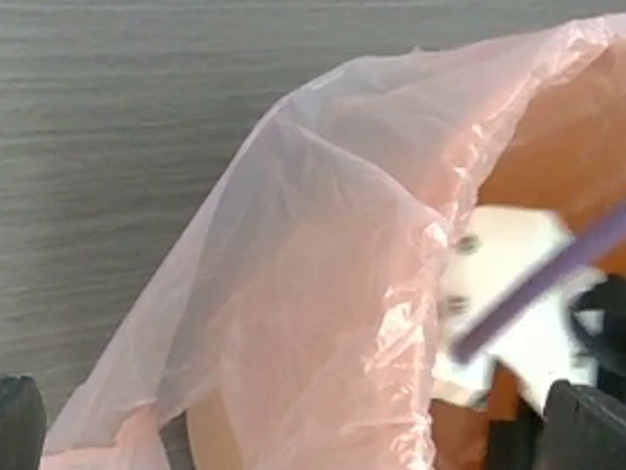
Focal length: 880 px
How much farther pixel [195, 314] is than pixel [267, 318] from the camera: 0.041 metres.
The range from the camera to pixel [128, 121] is 0.453 metres.
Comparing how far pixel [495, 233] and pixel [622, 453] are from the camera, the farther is pixel [495, 233].
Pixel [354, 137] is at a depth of 0.252 metres.
